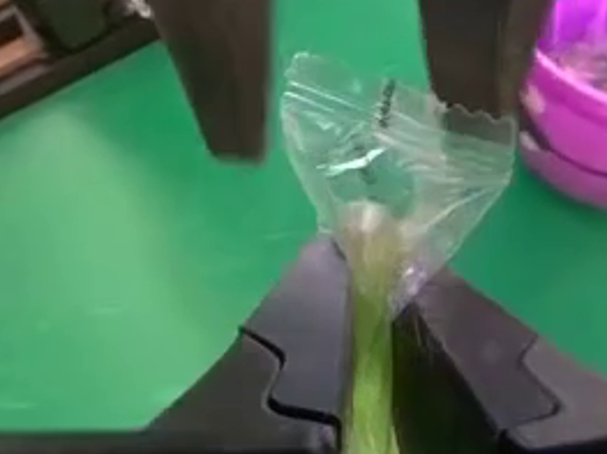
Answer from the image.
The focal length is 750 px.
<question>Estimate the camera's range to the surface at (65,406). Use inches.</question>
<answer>14.8 in</answer>
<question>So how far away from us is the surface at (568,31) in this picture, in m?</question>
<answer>0.397 m</answer>
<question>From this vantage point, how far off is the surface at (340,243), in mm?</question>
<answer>102 mm</answer>
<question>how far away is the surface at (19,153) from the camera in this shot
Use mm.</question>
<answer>439 mm</answer>
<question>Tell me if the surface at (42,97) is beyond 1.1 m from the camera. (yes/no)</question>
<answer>no</answer>
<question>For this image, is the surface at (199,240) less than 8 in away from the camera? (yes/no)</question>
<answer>no</answer>
